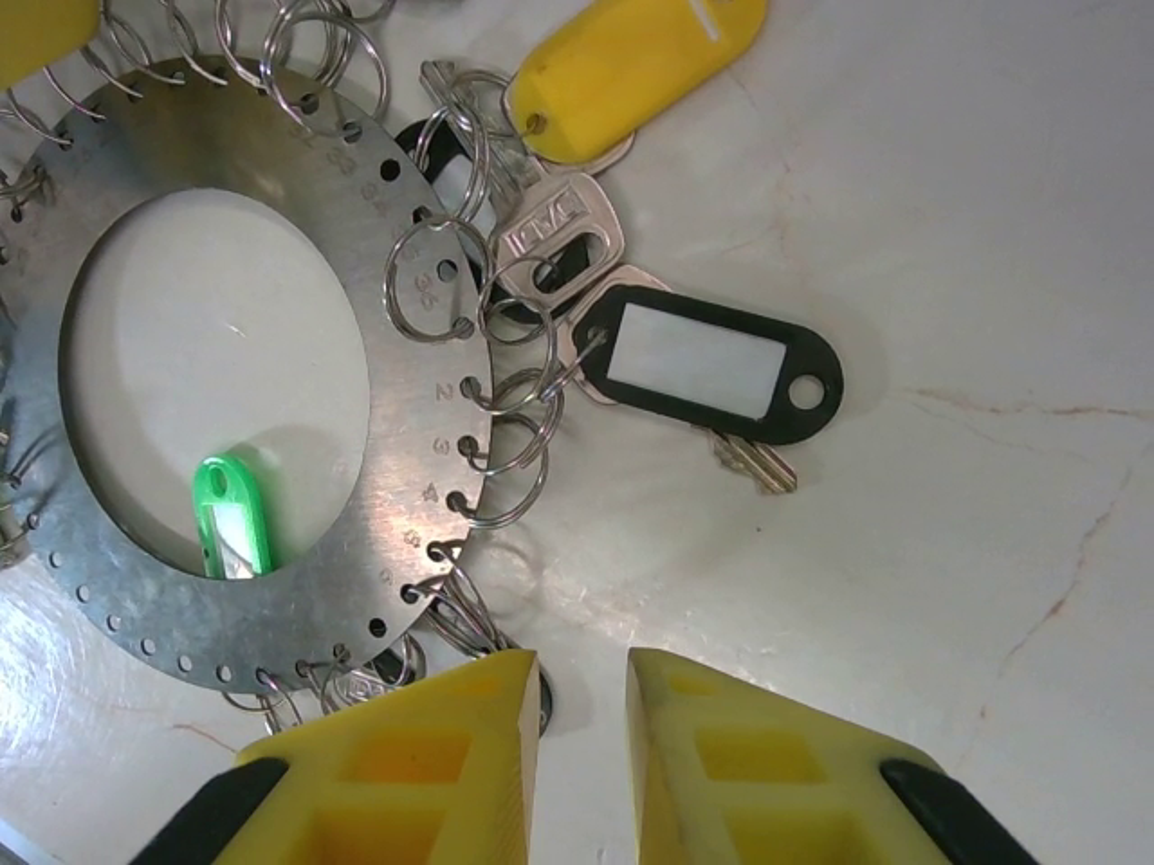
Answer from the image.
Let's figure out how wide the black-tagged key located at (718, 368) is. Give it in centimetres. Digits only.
2.2
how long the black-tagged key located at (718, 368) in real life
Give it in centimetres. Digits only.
5.0
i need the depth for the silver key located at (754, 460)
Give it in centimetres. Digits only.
12.9
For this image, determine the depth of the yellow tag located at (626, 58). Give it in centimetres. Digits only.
12.3
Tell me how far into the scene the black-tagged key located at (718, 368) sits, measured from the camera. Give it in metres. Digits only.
0.130
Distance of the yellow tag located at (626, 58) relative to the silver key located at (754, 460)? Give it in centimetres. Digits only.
7.4
